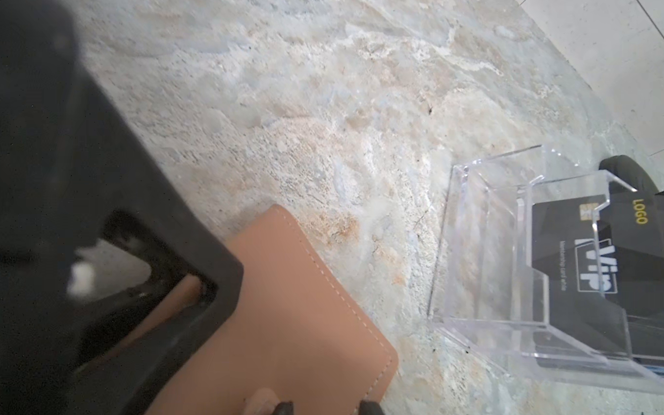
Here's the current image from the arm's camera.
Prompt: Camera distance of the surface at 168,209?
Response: 6.3 centimetres

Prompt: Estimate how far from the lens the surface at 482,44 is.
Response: 31.6 centimetres

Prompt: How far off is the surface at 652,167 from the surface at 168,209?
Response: 69.3 centimetres

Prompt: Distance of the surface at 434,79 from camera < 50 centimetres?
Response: yes

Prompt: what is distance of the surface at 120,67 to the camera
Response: 12.7 centimetres

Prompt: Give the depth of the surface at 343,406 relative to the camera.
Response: 12.0 centimetres

